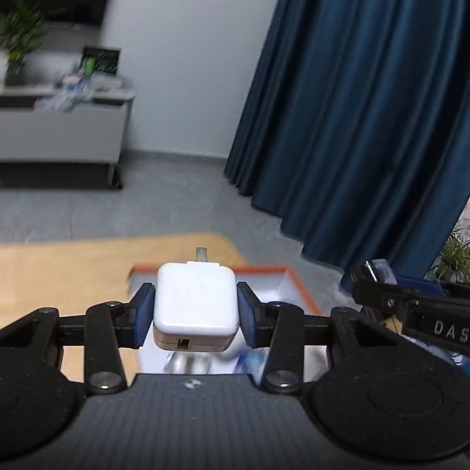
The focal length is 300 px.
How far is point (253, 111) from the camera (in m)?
1.58
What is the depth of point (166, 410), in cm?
5.0
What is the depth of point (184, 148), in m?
1.83
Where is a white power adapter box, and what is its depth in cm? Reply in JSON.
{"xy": [195, 307], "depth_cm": 13.0}
